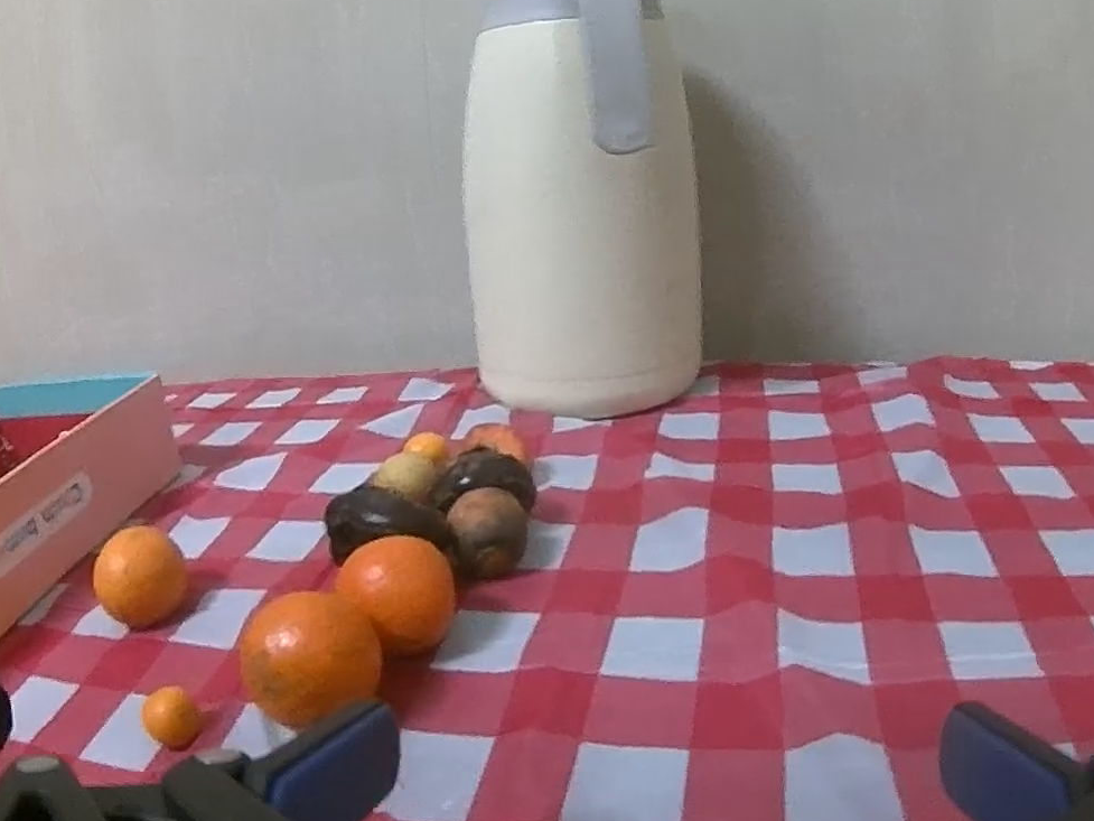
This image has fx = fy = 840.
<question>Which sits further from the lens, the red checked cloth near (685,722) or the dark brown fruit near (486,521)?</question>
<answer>dark brown fruit</answer>
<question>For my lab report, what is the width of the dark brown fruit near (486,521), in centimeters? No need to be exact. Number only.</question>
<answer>3</answer>
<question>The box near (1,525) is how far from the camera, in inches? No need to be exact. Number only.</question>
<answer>10</answer>
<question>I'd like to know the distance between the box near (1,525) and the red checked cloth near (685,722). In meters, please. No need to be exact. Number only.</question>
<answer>0.29</answer>
